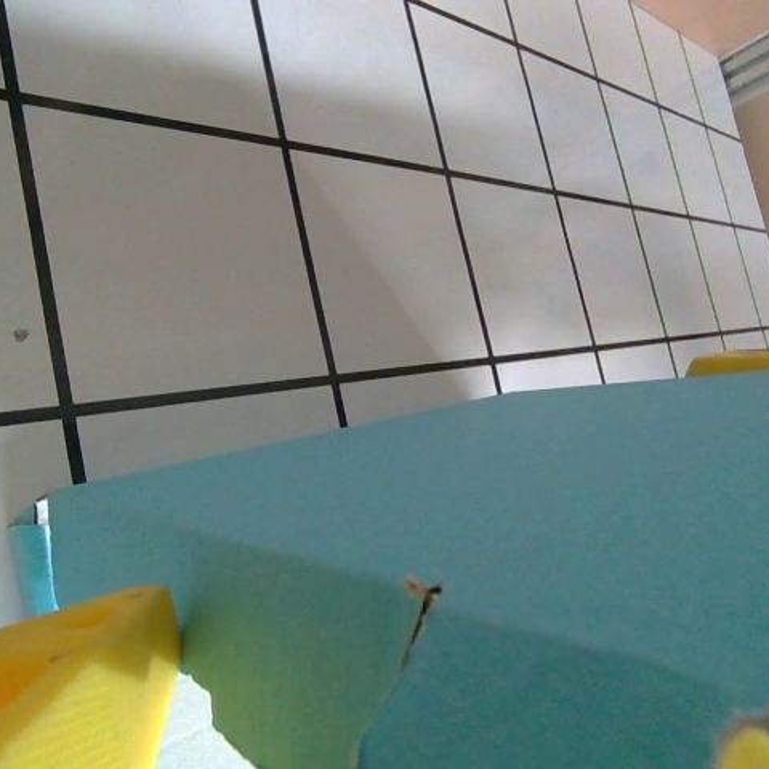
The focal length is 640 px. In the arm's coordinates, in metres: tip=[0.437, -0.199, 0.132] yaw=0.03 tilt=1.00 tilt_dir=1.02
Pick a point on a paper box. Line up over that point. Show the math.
Paper box: pixel (588, 547)
Where the gripper would land: (108, 607)
Error right in the image ≈ 0.002 m
Error up in the image ≈ 0.008 m
Image right, in the arm's axes = (cos(yaw), sin(yaw)) = (cos(0.03), sin(0.03)) = (1.000, 0.030)
Image up, in the arm's axes = (-sin(yaw), cos(yaw)) = (-0.030, 1.000)
Move = error right × image right + error up × image up = 0.002 × (1.000, 0.030) + 0.008 × (-0.030, 1.000) = (0.002, 0.008) m
Goal = tip + move = (0.437, -0.199) + (0.002, 0.008) = (0.439, -0.191) m
Length of the move = √(0.002² + 0.008²) = 0.008 m
Lined up before the move (within 0.02 m)? 0.008 < 0.02, so yes
